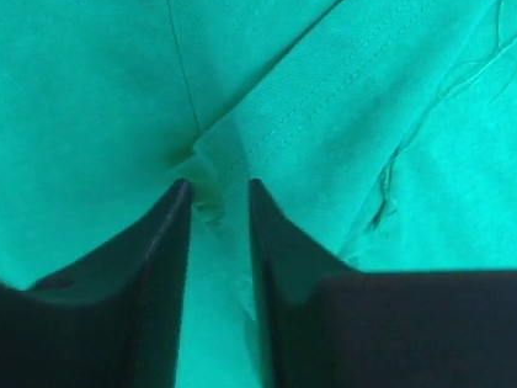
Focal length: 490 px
1. Left or right: which way must the jaws travel to line up with the t-shirt @ <24, 12>?
left
2. How far to go forward till I'm level with the t-shirt @ <24, 12>? Give it in mm.
33mm
